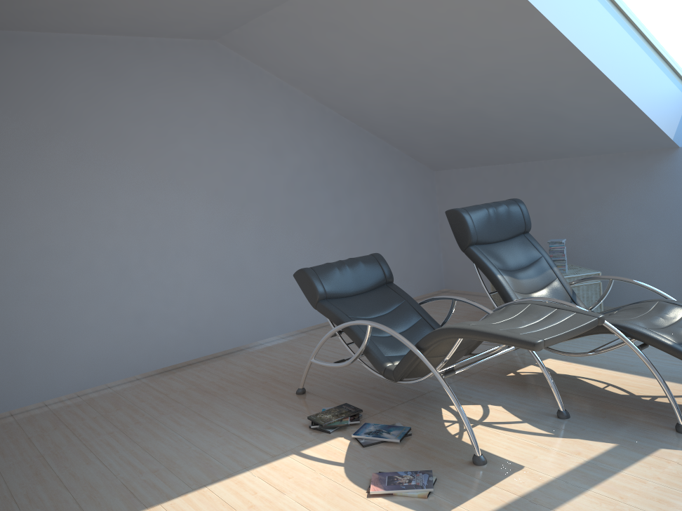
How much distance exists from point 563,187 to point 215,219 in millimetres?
3429

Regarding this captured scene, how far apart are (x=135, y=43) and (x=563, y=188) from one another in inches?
167

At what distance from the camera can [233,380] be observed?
5151 mm

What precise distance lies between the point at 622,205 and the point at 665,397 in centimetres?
239

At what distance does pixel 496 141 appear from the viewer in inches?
244

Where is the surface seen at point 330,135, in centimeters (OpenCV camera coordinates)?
(-11, -127, 662)

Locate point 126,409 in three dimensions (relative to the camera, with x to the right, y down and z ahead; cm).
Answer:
(-162, 117, 472)

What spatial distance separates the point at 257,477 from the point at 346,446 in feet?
1.84

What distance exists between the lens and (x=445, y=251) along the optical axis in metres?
7.63

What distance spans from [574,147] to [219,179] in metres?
3.35

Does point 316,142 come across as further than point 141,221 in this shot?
Yes

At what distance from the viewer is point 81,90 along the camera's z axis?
510cm

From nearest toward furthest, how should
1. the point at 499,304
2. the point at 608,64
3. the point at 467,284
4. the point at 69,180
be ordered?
the point at 608,64, the point at 69,180, the point at 499,304, the point at 467,284

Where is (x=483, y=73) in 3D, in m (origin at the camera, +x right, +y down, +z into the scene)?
(1.14, -1.46, 4.99)

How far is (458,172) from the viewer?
23.8 feet

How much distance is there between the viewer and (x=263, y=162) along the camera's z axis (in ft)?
20.1

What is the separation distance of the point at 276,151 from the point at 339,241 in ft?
3.92

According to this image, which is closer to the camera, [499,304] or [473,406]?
[473,406]

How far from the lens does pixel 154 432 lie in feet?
13.8

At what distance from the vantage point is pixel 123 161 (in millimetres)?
5323

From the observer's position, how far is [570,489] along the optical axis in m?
2.92

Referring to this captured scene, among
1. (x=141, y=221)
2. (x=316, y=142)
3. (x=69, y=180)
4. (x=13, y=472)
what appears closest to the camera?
(x=13, y=472)
